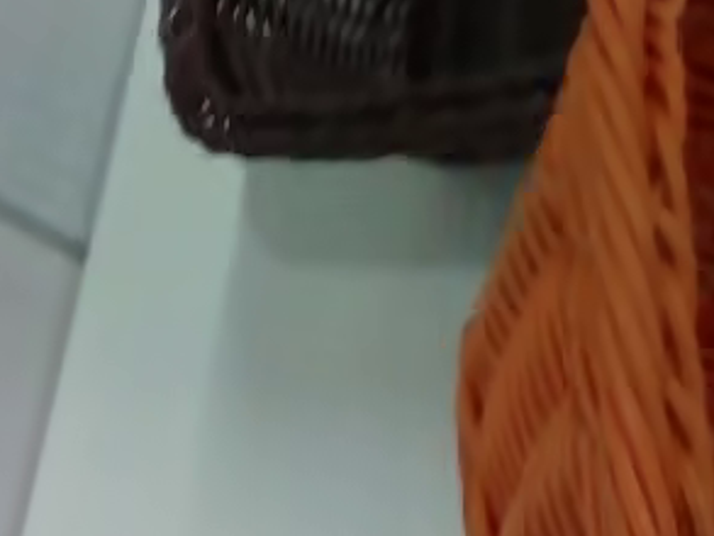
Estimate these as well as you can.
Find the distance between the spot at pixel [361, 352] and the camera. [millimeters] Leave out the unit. 471
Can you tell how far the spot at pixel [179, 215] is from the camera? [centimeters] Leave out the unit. 54.4
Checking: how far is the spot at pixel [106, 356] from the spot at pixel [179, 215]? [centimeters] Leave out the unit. 5.8
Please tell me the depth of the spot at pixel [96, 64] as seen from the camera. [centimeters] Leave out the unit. 58.7
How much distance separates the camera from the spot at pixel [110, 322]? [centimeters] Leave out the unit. 54.5
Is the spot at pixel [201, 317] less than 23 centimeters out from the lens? Nope.
